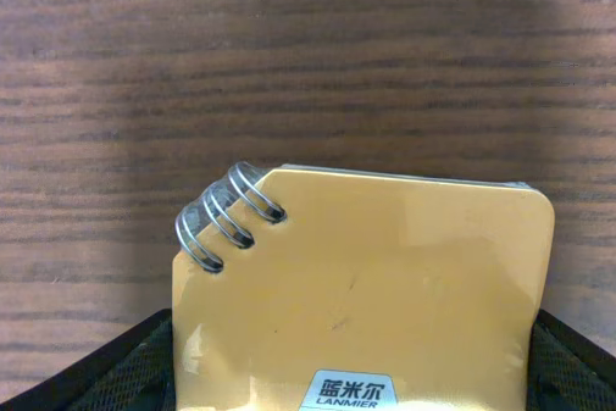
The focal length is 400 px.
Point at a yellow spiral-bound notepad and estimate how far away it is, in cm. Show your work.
Position in the image: (365, 303)
Endpoints: (173, 286), (541, 291)
Apparent span = √((541 − 173)² + (291 − 286)²) = 368 px
True span ≈ 7.8 cm
Distance = focal length × true span / apparent span = 400 × 7.8 / 368 = 8.5 cm
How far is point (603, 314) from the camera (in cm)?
9.7
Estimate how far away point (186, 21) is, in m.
0.093
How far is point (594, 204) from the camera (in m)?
0.094
